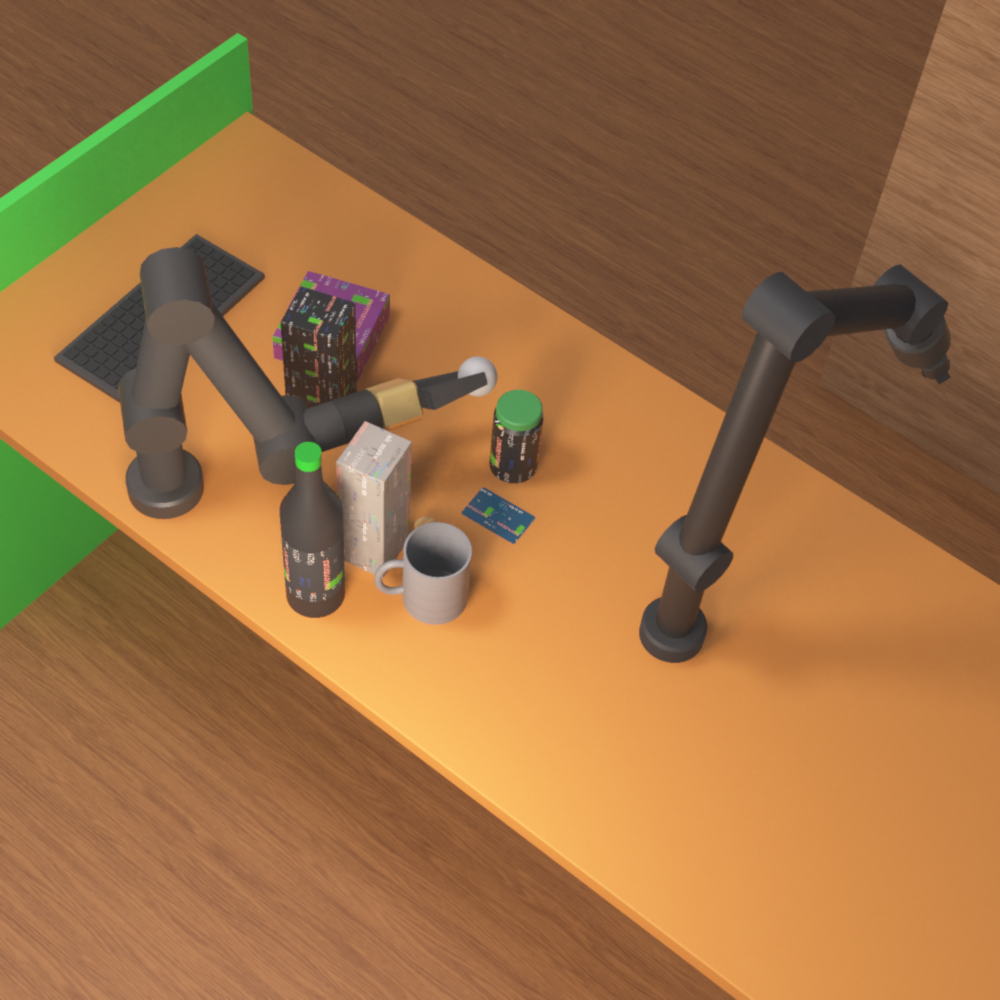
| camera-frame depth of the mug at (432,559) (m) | 2.20 |
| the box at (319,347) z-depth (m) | 2.20 |
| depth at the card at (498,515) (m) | 2.28 |
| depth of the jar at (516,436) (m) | 2.22 |
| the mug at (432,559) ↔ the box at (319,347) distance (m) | 0.31 |
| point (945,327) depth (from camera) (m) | 2.01 |
